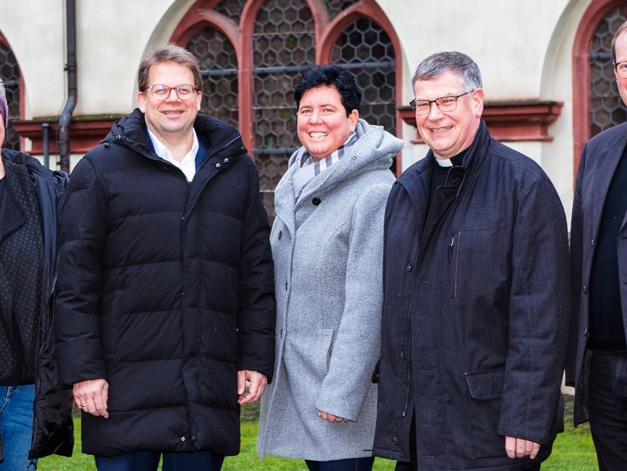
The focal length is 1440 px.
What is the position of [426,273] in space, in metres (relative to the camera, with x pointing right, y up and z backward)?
(0.32, -0.11, -4.20)

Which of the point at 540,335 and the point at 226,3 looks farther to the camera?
the point at 226,3

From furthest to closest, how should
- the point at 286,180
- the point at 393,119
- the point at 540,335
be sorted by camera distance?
the point at 393,119 → the point at 286,180 → the point at 540,335

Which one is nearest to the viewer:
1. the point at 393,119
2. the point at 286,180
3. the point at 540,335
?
the point at 540,335

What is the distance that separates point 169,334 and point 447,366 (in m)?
0.85

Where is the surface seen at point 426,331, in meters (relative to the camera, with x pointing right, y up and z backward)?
(0.32, -0.27, -4.18)

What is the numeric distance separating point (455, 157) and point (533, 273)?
1.43ft

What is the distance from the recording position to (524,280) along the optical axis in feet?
13.3

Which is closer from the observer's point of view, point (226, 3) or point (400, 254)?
point (400, 254)

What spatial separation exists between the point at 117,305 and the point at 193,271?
9.9 inches

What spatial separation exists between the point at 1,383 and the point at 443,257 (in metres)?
1.41

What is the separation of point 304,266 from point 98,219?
27.5 inches

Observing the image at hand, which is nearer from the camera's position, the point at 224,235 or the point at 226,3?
the point at 224,235

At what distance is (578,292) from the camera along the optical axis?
4.41 meters

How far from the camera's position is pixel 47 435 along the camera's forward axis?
173 inches

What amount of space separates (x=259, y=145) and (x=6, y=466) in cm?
755

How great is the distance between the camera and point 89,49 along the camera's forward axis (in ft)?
38.8

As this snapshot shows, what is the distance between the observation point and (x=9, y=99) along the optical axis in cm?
1247

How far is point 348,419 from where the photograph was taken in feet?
14.7

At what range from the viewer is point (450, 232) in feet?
13.7

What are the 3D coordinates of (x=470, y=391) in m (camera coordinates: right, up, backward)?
(0.44, -0.44, -4.11)

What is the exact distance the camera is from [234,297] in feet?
14.7

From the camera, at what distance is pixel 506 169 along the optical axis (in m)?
4.15
